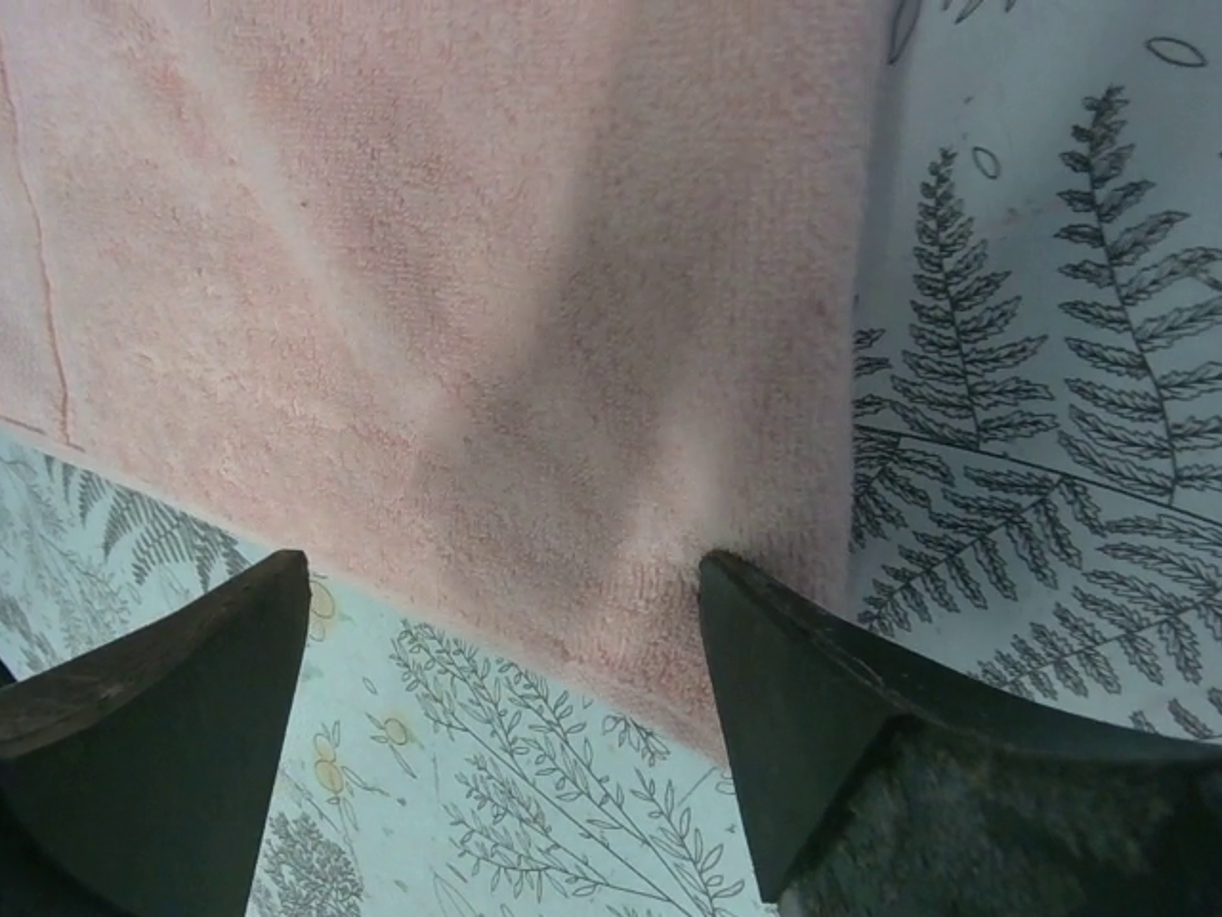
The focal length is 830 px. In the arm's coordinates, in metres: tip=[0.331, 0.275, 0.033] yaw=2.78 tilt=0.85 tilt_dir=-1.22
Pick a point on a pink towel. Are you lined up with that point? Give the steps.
Pink towel: pixel (384, 268)
Going straight down, the gripper lands at: (579, 525)
Gap right in the image ≈ -0.047 m
Gap up in the image ≈ 0.050 m
Image right, in the arm's axes = (cos(yaw), sin(yaw)) = (cos(2.78), sin(2.78)) = (-0.935, 0.354)
Image up, in the arm's axes = (-sin(yaw), cos(yaw)) = (-0.354, -0.935)
Move = gap right × image right + gap up × image up = -0.047 × (-0.935, 0.354) + 0.050 × (-0.354, -0.935) = (0.026, -0.063) m
Goal = tip + move = (0.331, 0.275) + (0.026, -0.063) = (0.357, 0.212) m
Distance to move = √(0.026² + (-0.063)²) = 0.068 m
Lined up (within 0.02 m)? 0.068 ≥ 0.02, so no
